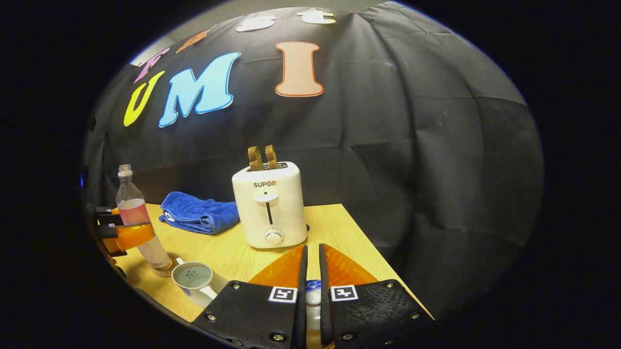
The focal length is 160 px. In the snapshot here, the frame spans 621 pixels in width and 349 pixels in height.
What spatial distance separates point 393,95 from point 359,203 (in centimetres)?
40.6

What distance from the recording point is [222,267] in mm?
193

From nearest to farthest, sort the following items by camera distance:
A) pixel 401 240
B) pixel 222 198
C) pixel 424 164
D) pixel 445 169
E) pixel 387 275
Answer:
1. pixel 387 275
2. pixel 445 169
3. pixel 424 164
4. pixel 401 240
5. pixel 222 198

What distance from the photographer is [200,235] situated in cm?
28.4

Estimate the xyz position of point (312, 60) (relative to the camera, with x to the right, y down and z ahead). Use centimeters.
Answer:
(0.5, -48.0, 41.3)

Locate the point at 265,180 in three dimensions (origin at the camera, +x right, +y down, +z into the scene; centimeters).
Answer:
(-7.0, 0.4, 23.6)

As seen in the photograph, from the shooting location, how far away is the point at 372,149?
0.434 m

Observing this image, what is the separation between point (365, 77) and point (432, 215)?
1.712 feet

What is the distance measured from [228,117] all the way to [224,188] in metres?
0.259

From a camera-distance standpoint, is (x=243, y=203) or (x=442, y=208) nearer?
(x=243, y=203)

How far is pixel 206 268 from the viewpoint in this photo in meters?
0.120

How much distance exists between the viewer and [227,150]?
16.89 inches

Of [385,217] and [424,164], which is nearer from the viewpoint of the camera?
[424,164]

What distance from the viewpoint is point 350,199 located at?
0.506 m

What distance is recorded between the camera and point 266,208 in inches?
9.65

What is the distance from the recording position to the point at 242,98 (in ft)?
1.298

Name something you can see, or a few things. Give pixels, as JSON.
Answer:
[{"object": "teapot lid", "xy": [313, 296]}]

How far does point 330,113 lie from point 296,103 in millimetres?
116
